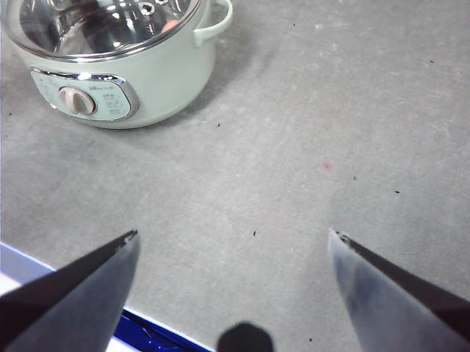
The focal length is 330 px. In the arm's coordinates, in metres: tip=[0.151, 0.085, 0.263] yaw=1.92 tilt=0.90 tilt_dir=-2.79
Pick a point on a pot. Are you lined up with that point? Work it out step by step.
Pot: pixel (116, 64)
Spot straight below the gripper: (238, 327)
Offset right in the picture: about -0.129 m
Offset up in the picture: about 0.231 m
Picture right, in the arm's axes = (cos(yaw), sin(yaw)) = (cos(1.92), sin(1.92)) = (-0.342, 0.940)
Picture up, in the arm's axes = (-sin(yaw), cos(yaw)) = (-0.940, -0.342)
Move = offset right * picture right + offset up * picture up = -0.129 * (-0.342, 0.940) + 0.231 * (-0.940, -0.342) = (-0.173, -0.200) m
New position = tip + move = (0.151, 0.085) + (-0.173, -0.200) = (-0.022, -0.115) m
Length of the move = sqrt((-0.173)^2 + (-0.200)^2) = 0.264 m
Lined up (within 0.02 m)? 0.264 >= 0.02, so no
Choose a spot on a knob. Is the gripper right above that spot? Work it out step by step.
Knob: pixel (78, 103)
Spot straight below the gripper: (238, 327)
Offset right in the picture: about -0.180 m
Offset up in the picture: about 0.216 m
Picture right, in the arm's axes = (cos(yaw), sin(yaw)) = (cos(1.92), sin(1.92)) = (-0.342, 0.940)
Picture up, in the arm's axes = (-sin(yaw), cos(yaw)) = (-0.940, -0.342)
Move = offset right * picture right + offset up * picture up = -0.180 * (-0.342, 0.940) + 0.216 * (-0.940, -0.342) = (-0.141, -0.243) m
New position = tip + move = (0.151, 0.085) + (-0.141, -0.243) = (0.010, -0.158) m
Length of the move = sqrt((-0.141)^2 + (-0.243)^2) = 0.281 m
Lined up (within 0.02 m)? 0.281 >= 0.02, so no
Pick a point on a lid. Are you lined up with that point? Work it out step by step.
Lid: pixel (59, 29)
Spot straight below the gripper: (238, 327)
Offset right in the picture: about -0.236 m
Offset up in the picture: about 0.339 m
Picture right, in the arm's axes = (cos(yaw), sin(yaw)) = (cos(1.92), sin(1.92)) = (-0.342, 0.940)
Picture up, in the arm's axes = (-sin(yaw), cos(yaw)) = (-0.940, -0.342)
Move = offset right * picture right + offset up * picture up = -0.236 * (-0.342, 0.940) + 0.339 * (-0.940, -0.342) = (-0.238, -0.338) m
New position = tip + move = (0.151, 0.085) + (-0.238, -0.338) = (-0.087, -0.253) m
Length of the move = sqrt((-0.238)^2 + (-0.338)^2) = 0.413 m
Lined up (within 0.02 m)? 0.413 >= 0.02, so no
